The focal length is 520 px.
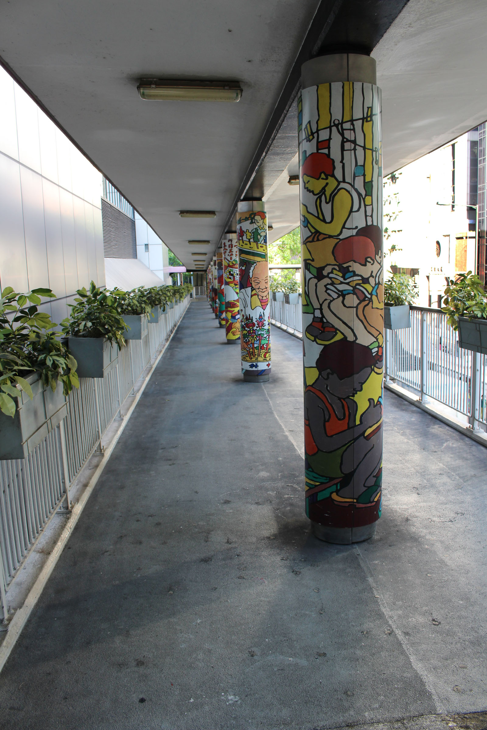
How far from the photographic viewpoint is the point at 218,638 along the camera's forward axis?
128 inches

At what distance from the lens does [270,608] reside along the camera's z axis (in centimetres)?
353

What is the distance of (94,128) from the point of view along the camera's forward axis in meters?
6.18

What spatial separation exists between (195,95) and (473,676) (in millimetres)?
5020

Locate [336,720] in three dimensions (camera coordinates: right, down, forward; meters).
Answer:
(0.46, 1.78, 2.61)

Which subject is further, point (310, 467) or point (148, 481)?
point (148, 481)

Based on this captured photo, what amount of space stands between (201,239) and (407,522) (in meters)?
20.2

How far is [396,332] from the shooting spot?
369 inches

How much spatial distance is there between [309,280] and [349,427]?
1214 mm

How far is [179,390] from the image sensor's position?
10.8m

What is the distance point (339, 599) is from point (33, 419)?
2.38m

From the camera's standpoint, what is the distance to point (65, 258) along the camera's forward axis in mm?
8180

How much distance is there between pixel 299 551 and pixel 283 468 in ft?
6.22

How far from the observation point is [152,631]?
3.32 m

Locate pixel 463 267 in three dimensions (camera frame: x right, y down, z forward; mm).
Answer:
(15921, -7094, 37906)

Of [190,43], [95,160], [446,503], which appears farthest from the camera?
[95,160]

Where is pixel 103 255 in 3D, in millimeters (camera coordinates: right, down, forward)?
(-3104, -2418, 11555)

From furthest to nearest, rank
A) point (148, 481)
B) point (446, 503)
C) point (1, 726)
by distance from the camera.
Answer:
point (148, 481), point (446, 503), point (1, 726)

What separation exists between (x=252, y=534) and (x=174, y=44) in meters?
4.04

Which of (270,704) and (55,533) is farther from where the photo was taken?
(55,533)

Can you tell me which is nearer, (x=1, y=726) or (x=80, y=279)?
(x=1, y=726)

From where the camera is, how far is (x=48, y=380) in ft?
12.0

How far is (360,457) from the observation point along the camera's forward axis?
165 inches
